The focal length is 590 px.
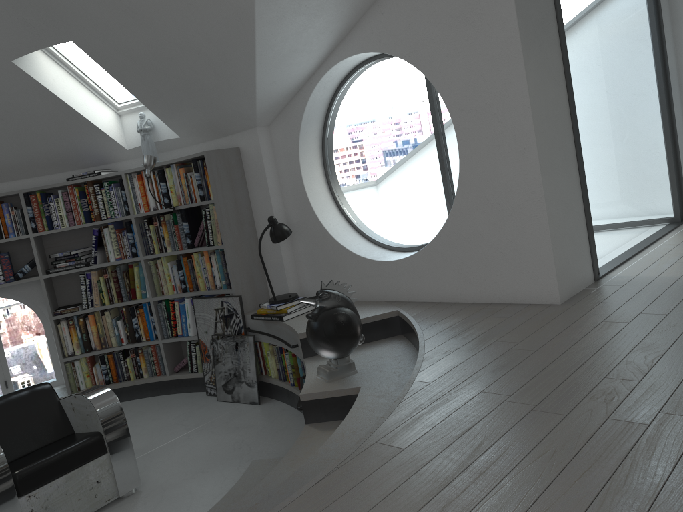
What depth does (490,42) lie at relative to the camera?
134 inches

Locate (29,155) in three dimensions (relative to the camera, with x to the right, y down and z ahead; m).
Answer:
(-2.75, -0.73, 5.21)

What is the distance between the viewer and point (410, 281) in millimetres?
4164

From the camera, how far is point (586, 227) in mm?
3759

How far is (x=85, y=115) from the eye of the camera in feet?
16.2

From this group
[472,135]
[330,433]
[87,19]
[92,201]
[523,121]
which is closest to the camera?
[330,433]

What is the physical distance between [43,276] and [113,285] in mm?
596

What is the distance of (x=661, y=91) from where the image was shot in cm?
513

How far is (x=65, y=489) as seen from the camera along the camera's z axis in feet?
10.7

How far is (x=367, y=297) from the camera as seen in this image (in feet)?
14.7

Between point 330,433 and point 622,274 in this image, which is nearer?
point 330,433

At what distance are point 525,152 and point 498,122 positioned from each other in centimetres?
24

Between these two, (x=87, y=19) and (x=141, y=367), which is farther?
(x=141, y=367)

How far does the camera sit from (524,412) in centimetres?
214

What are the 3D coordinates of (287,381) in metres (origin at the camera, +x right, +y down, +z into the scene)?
(-0.42, 1.11, 4.60)

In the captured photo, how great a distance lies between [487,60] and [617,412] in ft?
7.08

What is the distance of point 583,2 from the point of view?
35.4 m

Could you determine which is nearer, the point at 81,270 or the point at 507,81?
the point at 507,81

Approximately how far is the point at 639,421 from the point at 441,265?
6.86ft

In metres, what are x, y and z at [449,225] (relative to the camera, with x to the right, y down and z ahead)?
(0.70, -0.09, 3.84)

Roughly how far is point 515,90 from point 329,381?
1961mm

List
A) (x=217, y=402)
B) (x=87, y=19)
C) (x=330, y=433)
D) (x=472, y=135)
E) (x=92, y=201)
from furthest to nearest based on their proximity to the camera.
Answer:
(x=92, y=201) > (x=217, y=402) > (x=87, y=19) > (x=472, y=135) > (x=330, y=433)

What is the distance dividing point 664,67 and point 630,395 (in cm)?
409
